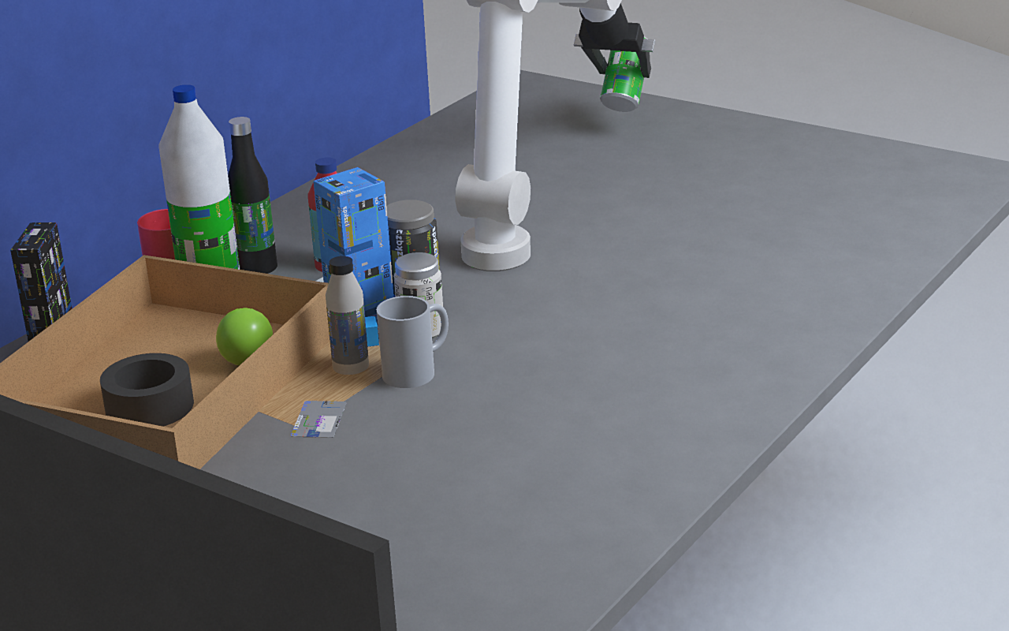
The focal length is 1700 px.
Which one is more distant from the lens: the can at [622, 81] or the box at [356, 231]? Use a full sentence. Checking the can at [622, 81] against the box at [356, 231], the farther from the camera turns out to be the can.
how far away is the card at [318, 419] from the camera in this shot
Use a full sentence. The distance between the lens and the card at [318, 419] is 7.0 feet.
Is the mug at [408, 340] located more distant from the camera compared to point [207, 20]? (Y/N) N.
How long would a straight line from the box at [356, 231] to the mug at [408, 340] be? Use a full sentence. Going straight from the box at [356, 231] to the mug at [408, 340] covers 0.6 feet.
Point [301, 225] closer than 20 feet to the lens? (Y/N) Y.
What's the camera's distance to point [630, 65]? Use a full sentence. The depth of point [630, 65] is 9.4 feet.
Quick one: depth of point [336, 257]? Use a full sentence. Point [336, 257] is at a depth of 7.2 feet.
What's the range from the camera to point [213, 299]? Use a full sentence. Relative to the camera, point [213, 299] sits at a depth of 7.8 feet.
